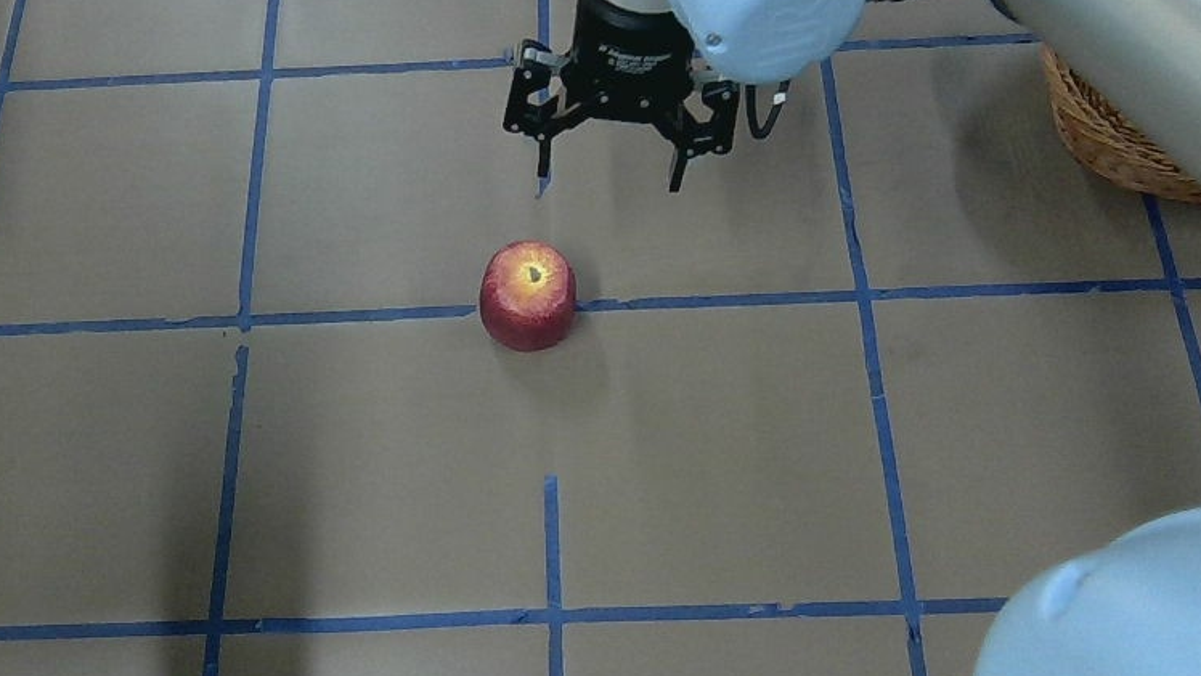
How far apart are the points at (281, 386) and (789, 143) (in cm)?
46.1
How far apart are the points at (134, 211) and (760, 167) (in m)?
0.524
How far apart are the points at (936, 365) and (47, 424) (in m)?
0.682
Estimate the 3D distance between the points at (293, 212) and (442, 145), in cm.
13.8
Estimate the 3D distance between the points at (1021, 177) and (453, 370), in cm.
48.5
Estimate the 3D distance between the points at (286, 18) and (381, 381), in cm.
37.3
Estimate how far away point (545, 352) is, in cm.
86.6
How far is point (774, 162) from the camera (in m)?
0.929
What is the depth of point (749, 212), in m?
0.908
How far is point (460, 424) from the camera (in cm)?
84.7
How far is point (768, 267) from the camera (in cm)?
88.5
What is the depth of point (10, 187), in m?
0.956
